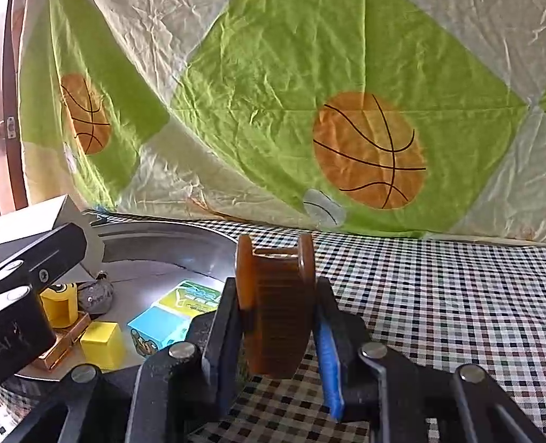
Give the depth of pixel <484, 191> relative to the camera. It's roughly 38.4 cm from the lens.
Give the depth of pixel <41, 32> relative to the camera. It's roughly 50.1 cm from the lens.
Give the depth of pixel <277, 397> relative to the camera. It's roughly 20.8 cm from the lens.
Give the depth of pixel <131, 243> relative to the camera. It's roughly 37.0 cm from the lens.
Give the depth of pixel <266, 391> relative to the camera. It's roughly 21.2 cm from the lens.
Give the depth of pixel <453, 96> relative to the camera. It's roughly 35.4 cm from the lens.
